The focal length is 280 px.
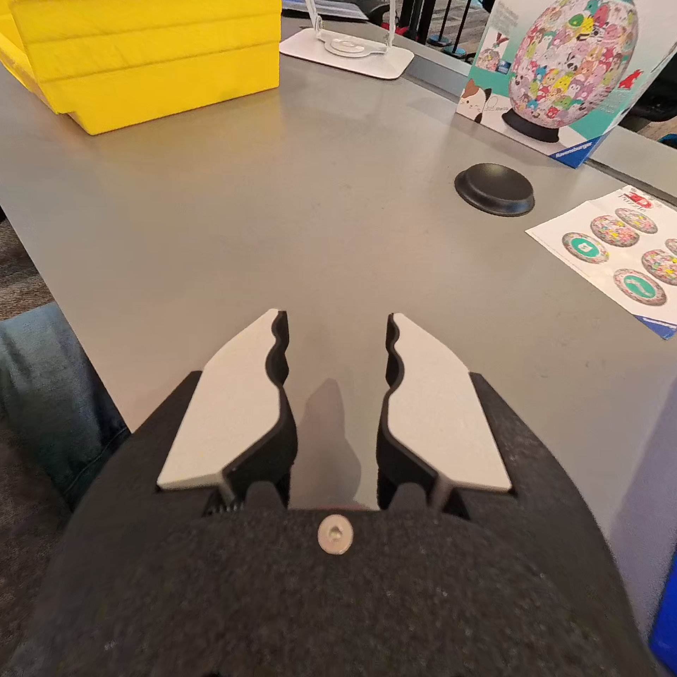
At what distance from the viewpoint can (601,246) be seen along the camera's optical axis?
291mm

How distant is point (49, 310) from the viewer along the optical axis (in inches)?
12.40

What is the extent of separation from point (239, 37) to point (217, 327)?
391 millimetres

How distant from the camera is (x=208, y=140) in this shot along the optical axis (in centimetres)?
33.2

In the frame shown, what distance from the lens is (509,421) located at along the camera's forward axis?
0.247ft

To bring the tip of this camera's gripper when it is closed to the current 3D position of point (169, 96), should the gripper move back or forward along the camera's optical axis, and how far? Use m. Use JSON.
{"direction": "forward", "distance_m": 0.200}

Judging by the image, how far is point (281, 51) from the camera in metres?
0.491

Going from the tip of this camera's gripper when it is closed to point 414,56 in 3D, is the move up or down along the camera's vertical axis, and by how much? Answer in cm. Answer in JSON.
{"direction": "up", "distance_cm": 53.7}

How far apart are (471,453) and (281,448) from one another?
1.81 inches

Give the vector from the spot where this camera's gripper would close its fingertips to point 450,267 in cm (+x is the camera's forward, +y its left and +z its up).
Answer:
(11.5, -10.2, 5.5)

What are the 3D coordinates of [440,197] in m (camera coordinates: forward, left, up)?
(0.313, -0.113, 0.155)

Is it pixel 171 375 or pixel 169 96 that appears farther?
pixel 169 96

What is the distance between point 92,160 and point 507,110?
509 mm

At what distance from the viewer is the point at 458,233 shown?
0.933 feet

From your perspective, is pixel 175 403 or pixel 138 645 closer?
pixel 138 645

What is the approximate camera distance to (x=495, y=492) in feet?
0.198

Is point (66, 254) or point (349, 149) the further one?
point (349, 149)

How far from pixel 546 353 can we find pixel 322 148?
1.070ft

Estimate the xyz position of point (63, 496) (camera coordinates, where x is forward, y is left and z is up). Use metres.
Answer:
(0.263, 0.254, -0.146)

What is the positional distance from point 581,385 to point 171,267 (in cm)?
32.4

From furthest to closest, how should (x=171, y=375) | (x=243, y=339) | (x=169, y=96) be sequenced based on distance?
(x=169, y=96) > (x=171, y=375) > (x=243, y=339)

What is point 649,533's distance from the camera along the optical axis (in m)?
0.159

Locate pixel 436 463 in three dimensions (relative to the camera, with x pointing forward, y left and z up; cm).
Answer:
(6.5, -2.2, -2.8)

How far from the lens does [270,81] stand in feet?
1.336

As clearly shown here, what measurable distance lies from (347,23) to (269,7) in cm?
41.7

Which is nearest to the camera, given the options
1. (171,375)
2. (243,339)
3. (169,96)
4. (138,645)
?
(138,645)

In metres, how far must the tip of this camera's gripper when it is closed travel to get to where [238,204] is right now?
0.205
